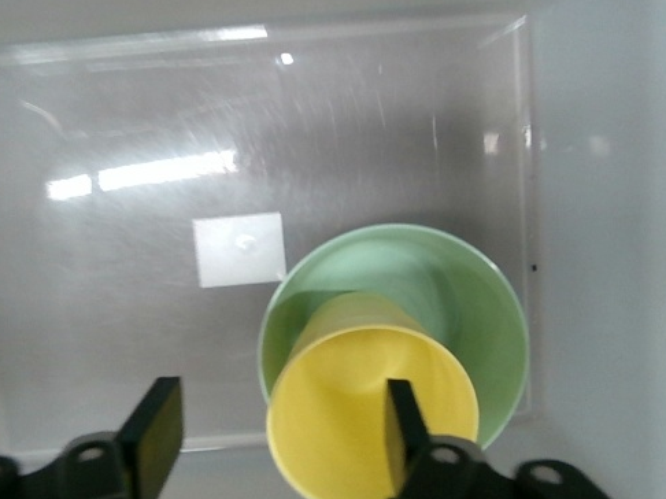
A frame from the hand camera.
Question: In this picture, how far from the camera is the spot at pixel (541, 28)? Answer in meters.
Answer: Approx. 0.25 meters

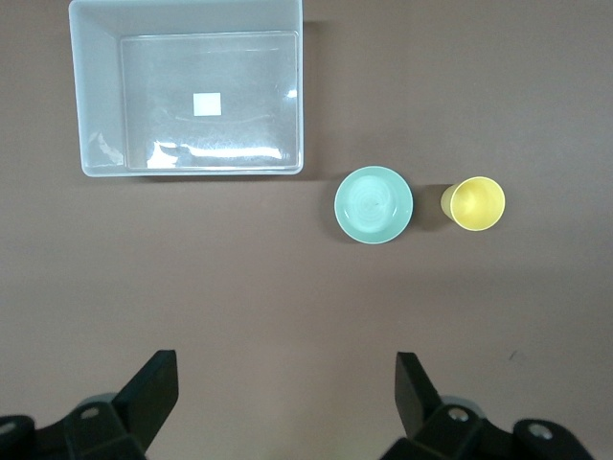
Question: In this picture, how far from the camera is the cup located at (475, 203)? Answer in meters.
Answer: Approx. 0.59 meters

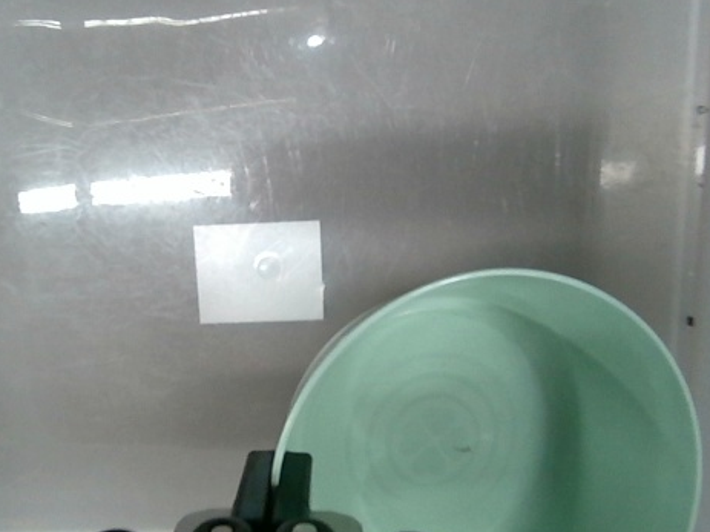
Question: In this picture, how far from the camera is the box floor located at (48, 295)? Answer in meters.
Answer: Approx. 0.21 meters

